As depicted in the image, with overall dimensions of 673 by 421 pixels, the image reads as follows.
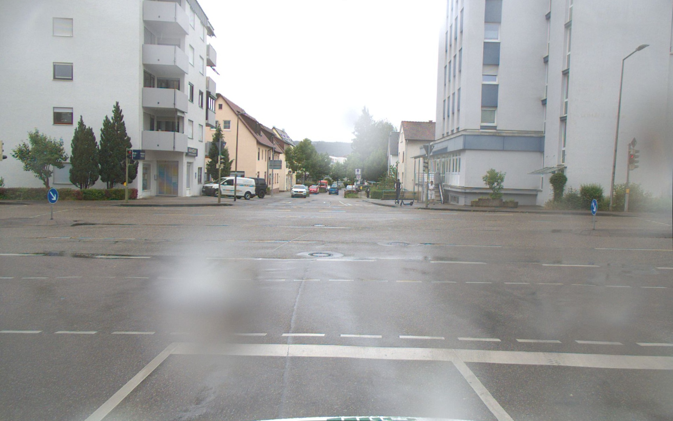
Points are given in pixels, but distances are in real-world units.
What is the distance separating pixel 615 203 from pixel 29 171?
35.0 metres

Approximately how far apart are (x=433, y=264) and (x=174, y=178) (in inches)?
1257

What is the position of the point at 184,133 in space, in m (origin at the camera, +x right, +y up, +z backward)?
(-11.71, 5.23, -41.99)

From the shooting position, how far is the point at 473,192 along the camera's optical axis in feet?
132

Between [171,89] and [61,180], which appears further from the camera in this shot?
[171,89]

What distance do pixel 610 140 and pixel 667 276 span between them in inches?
933

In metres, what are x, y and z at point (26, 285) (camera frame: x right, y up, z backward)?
(-5.94, -1.41, -10.67)

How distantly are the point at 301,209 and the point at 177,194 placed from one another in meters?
14.8

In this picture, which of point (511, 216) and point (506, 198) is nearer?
point (511, 216)

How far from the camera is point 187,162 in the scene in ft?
141

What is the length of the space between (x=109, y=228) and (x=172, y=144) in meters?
16.7

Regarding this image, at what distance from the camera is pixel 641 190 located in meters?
32.2

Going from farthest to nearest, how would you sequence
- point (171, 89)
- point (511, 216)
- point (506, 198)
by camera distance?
point (171, 89), point (506, 198), point (511, 216)

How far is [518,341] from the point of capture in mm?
6548

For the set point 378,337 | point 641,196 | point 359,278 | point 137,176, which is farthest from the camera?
point 137,176

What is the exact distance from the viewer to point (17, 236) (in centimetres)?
1925

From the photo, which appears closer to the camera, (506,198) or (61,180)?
(61,180)

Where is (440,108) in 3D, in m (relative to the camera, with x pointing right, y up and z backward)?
(8.95, 8.56, -51.69)

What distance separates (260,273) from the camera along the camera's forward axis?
41.4 feet

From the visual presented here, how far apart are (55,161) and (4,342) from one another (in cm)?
3102

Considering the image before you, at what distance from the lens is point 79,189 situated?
37.4 metres

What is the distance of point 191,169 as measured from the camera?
45851 millimetres

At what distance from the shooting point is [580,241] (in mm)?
19756
